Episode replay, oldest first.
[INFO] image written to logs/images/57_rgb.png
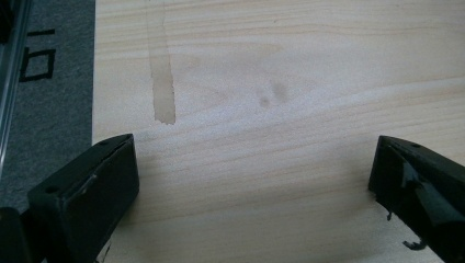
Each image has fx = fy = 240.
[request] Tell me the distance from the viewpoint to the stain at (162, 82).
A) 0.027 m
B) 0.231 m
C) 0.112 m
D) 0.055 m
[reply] C) 0.112 m
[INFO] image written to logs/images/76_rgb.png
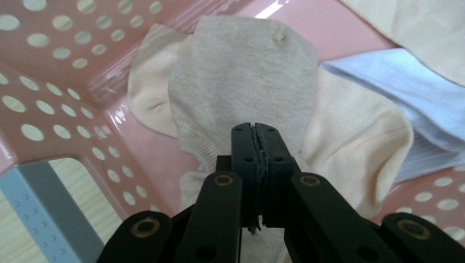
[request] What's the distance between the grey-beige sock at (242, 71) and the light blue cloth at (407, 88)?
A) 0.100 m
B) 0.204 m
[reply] A) 0.100 m
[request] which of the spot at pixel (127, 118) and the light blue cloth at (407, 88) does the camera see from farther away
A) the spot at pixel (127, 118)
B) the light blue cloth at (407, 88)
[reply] A) the spot at pixel (127, 118)
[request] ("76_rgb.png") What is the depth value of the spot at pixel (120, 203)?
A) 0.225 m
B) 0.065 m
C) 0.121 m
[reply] C) 0.121 m
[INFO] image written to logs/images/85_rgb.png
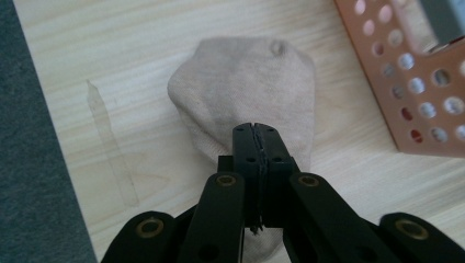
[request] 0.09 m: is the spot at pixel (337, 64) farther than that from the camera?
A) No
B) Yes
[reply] B) Yes
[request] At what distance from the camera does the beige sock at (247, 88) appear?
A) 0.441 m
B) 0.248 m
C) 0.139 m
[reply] C) 0.139 m
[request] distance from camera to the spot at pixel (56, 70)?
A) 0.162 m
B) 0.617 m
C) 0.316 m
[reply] A) 0.162 m
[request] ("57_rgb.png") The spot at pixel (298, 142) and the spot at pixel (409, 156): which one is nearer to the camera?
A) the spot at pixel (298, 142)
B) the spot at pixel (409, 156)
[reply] B) the spot at pixel (409, 156)
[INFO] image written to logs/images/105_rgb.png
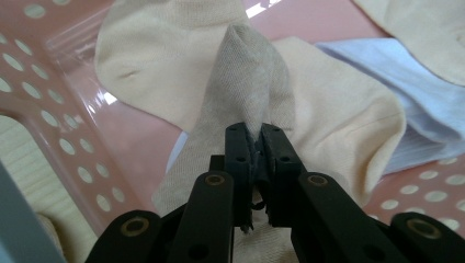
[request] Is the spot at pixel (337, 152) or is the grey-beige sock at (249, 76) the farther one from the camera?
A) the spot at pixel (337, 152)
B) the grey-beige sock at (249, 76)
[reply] A) the spot at pixel (337, 152)
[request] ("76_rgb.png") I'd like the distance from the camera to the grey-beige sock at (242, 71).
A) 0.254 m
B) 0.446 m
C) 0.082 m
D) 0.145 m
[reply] D) 0.145 m
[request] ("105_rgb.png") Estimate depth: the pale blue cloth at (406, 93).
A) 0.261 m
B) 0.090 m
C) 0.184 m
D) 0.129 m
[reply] D) 0.129 m
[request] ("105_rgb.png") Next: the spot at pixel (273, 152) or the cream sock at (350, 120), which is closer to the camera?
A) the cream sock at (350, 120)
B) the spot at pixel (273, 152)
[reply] B) the spot at pixel (273, 152)
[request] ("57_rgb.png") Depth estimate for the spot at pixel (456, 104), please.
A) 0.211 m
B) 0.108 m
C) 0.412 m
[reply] B) 0.108 m
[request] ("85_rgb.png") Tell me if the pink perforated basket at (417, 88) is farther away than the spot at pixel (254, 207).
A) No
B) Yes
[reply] B) Yes
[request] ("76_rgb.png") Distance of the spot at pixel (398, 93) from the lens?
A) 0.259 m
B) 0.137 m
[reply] B) 0.137 m
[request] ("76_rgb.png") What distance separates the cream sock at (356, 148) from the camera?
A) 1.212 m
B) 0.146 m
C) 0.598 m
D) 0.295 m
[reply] B) 0.146 m
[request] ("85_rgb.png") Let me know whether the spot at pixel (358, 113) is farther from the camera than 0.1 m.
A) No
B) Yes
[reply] B) Yes
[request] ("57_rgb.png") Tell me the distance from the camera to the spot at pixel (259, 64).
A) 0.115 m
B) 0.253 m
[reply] A) 0.115 m
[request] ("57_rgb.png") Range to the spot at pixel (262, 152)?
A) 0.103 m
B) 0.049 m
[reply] A) 0.103 m
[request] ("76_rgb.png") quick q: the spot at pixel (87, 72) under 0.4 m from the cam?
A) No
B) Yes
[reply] B) Yes
